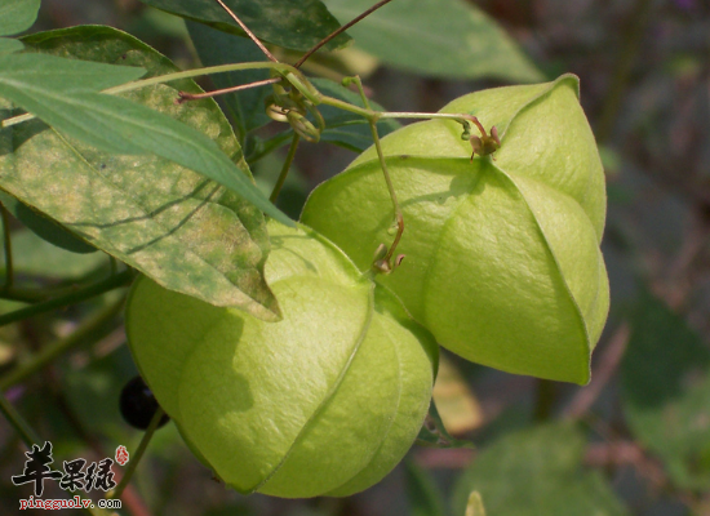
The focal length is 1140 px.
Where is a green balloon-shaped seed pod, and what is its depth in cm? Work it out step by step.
Position in the image: (291, 374)
Opposite edges: (131, 346), (430, 397)
Apparent span = √((430 - 131)² + (397 - 346)²) = 303 px
Physical span ≈ 2.9 cm
Depth = focal length × physical span / apparent span = 1140 × 2.9 / 303 = 10.9 cm
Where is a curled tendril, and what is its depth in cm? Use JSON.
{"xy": [294, 112], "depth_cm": 11.5}
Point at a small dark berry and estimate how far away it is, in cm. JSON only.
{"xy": [140, 404], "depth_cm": 13.6}
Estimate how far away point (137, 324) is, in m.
0.111
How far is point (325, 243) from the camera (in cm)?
11.3
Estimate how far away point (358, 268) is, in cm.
11.4
